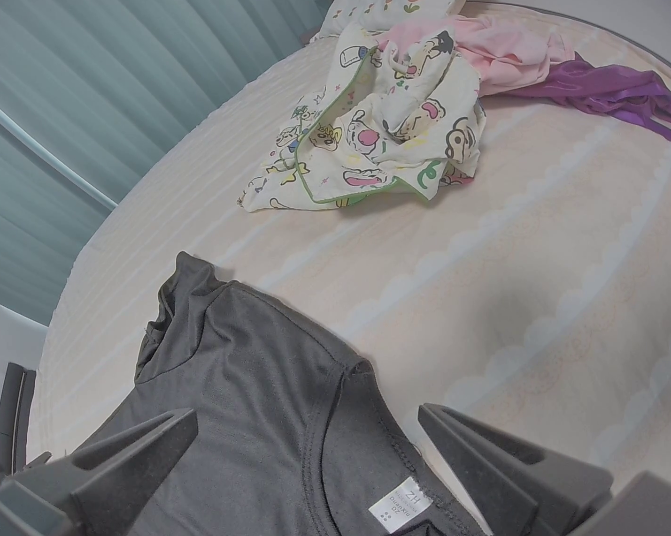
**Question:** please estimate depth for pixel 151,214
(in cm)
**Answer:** 48.5 cm

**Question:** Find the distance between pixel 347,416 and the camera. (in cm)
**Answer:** 13.0 cm

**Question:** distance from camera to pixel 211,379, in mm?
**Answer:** 173 mm

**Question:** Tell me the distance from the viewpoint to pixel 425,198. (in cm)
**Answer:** 17.4 cm

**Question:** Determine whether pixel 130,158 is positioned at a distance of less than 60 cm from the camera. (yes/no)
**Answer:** No

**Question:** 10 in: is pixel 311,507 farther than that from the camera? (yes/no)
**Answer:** No

